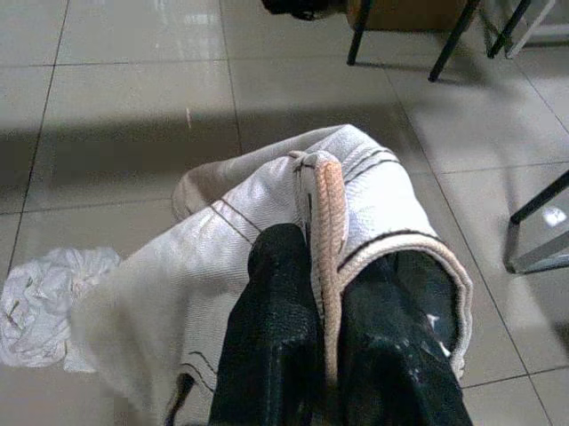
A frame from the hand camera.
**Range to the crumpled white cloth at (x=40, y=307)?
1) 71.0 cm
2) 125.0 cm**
1

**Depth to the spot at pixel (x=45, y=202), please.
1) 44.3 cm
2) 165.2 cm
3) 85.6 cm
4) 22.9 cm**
3

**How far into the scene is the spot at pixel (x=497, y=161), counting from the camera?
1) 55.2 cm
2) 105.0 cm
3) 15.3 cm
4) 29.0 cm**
2

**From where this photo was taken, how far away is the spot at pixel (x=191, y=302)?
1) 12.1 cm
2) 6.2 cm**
1

